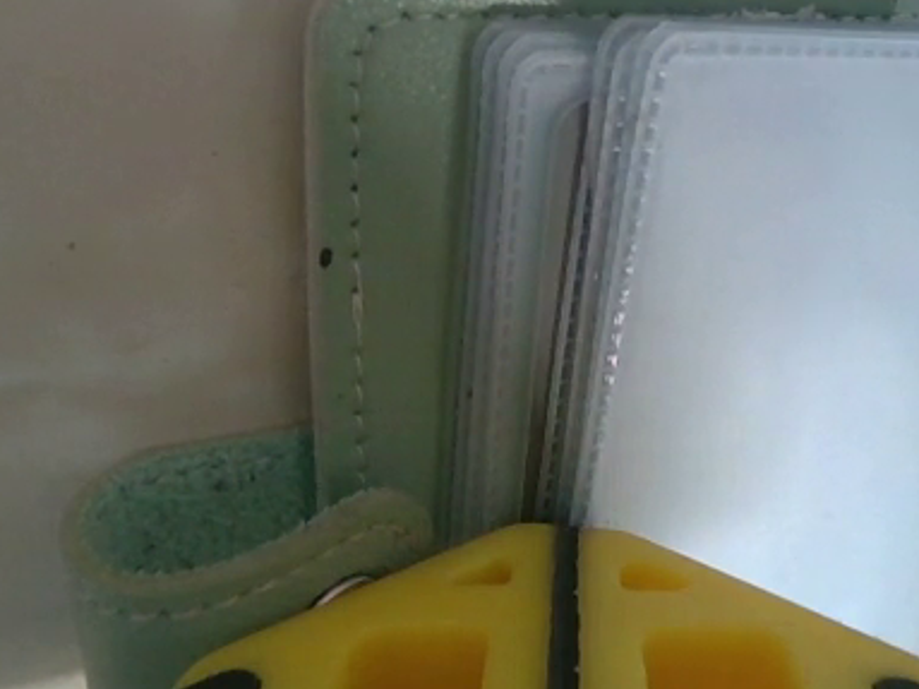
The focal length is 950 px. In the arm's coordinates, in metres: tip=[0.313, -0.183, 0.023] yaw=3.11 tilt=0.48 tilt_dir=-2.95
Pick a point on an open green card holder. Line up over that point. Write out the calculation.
Open green card holder: at (370, 248)
Where the gripper would land: (521, 516)
Error right in the picture ≈ -0.016 m
Error up in the picture ≈ 0.036 m
Picture right, in the arm's axes = (cos(yaw), sin(yaw)) = (cos(3.11), sin(3.11)) = (-1.000, 0.032)
Picture up, in the arm's axes = (-sin(yaw), cos(yaw)) = (-0.032, -1.000)
Move = error right · picture right + error up · picture up = -0.016 · (-1.000, 0.032) + 0.036 · (-0.032, -1.000) = (0.015, -0.037) m
Goal = tip + move = (0.313, -0.183) + (0.015, -0.037) = (0.328, -0.220) m
Length of the move = √(0.015² + (-0.037)²) = 0.040 m
Lined up before moving (within 0.02 m)? 0.040 ≥ 0.02, so no
